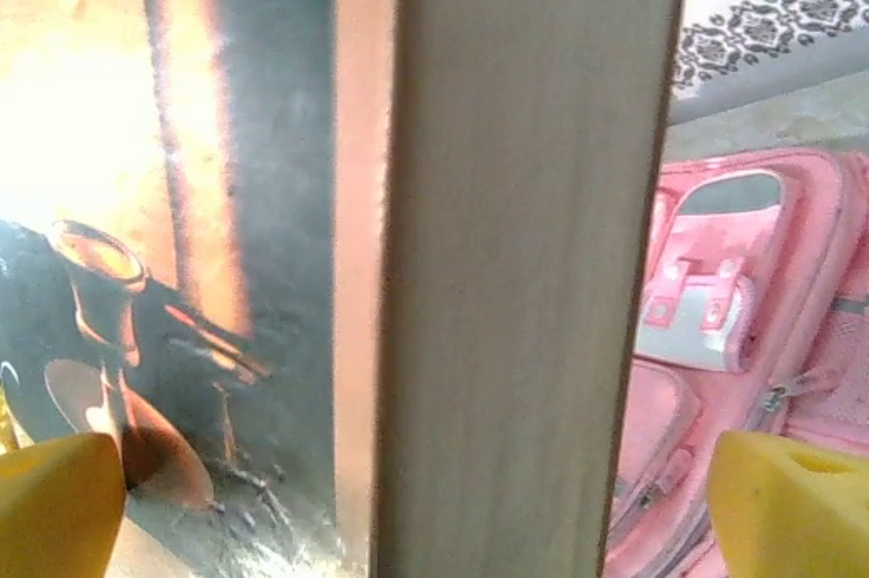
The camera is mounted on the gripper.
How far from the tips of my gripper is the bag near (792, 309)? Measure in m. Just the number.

0.387

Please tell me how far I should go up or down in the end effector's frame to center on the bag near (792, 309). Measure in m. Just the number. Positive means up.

-0.153

